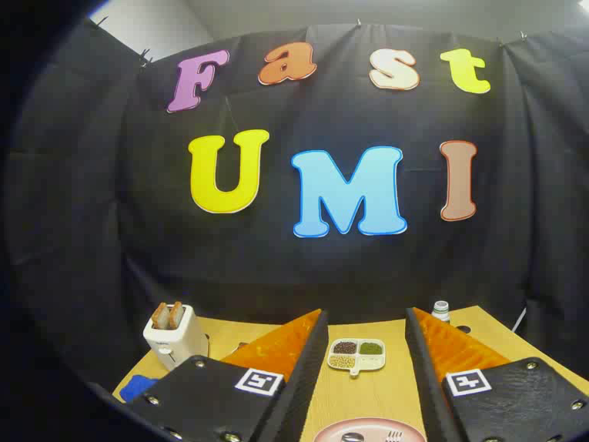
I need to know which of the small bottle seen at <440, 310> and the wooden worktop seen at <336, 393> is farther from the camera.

the small bottle

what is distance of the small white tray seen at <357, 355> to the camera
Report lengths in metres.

around 0.588 m

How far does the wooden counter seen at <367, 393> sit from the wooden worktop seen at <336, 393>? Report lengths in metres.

around 0.071 m

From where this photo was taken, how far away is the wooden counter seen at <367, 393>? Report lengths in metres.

around 0.439 m

